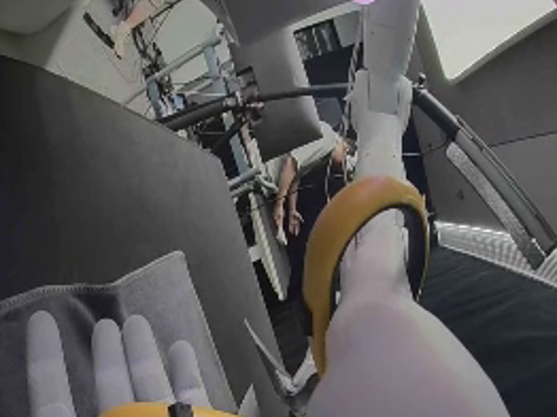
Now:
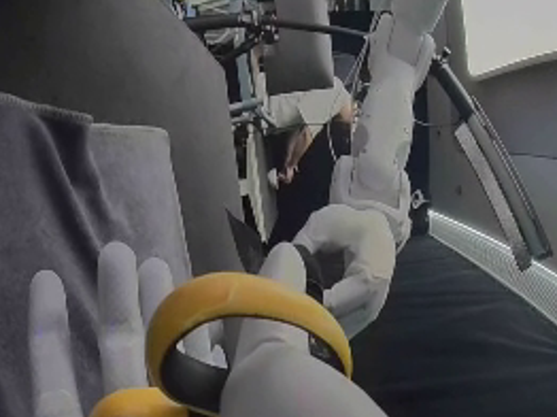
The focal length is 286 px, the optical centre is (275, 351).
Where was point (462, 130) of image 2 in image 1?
[452, 149]
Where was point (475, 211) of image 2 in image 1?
[478, 213]
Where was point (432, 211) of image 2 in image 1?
[438, 222]
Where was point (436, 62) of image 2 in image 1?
[416, 91]
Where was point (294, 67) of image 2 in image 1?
[282, 123]
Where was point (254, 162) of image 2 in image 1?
[260, 226]
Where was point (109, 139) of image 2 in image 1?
[136, 285]
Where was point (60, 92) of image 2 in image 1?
[86, 261]
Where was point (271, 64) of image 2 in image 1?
[260, 129]
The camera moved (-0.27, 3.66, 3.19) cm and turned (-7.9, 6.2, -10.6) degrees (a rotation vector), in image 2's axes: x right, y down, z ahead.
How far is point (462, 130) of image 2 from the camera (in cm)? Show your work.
In image 1: (452, 149)
Lens distortion: too large to triangulate
Depth by eye ~ 58.7 cm
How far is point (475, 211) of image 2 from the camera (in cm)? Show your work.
In image 1: (478, 213)
Lens distortion: too large to triangulate
Depth by eye ~ 166.2 cm
